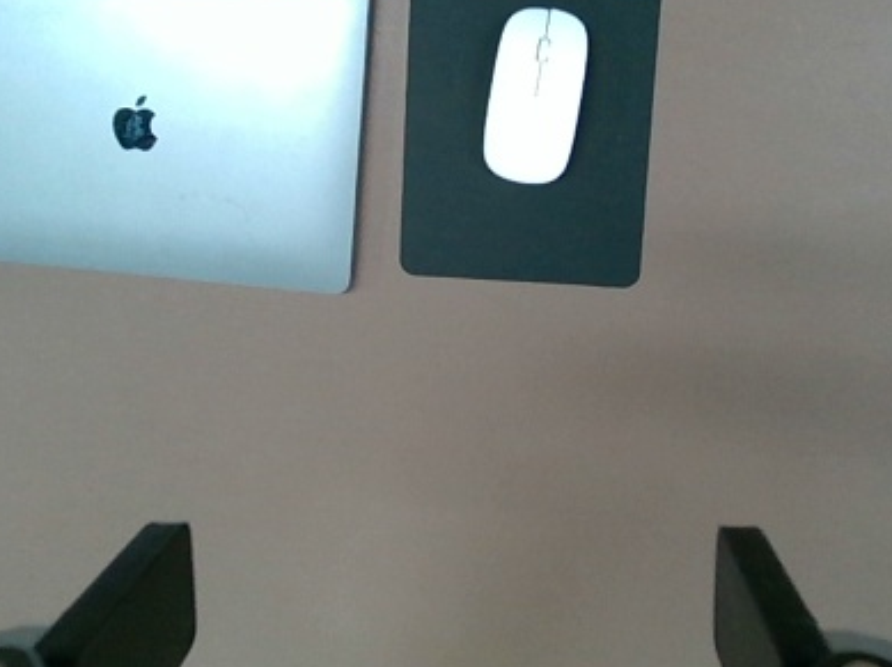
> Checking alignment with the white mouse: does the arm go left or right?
From what I can see, right.
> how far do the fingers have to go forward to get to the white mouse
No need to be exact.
Around 16 inches to go.
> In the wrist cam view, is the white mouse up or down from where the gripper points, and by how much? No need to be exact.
Approximately 4 inches up.
